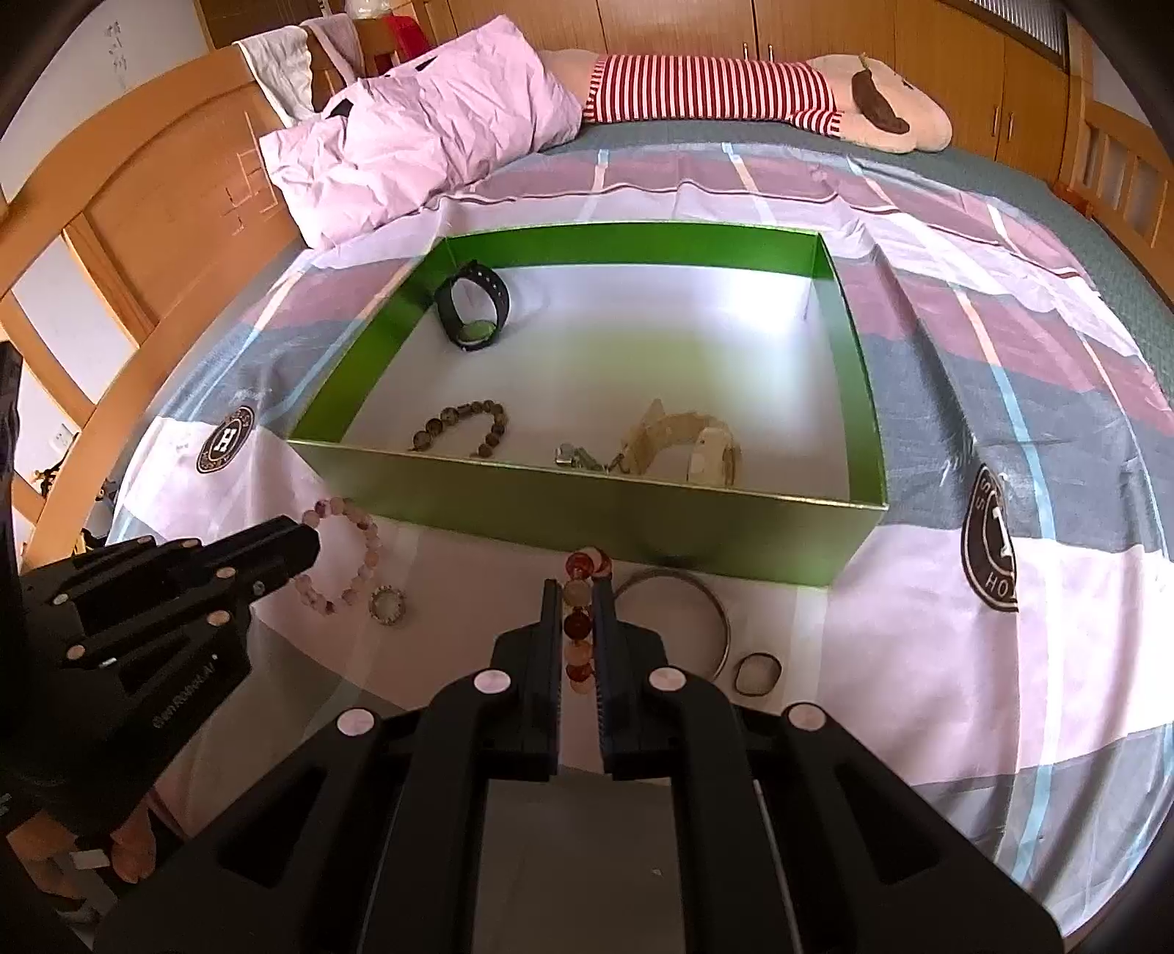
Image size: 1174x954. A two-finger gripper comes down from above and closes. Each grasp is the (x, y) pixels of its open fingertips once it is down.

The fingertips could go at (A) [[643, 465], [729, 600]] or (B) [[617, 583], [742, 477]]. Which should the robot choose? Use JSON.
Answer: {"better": "A", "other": "off_balance"}

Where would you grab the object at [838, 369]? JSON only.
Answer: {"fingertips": [[537, 561], [566, 465]]}

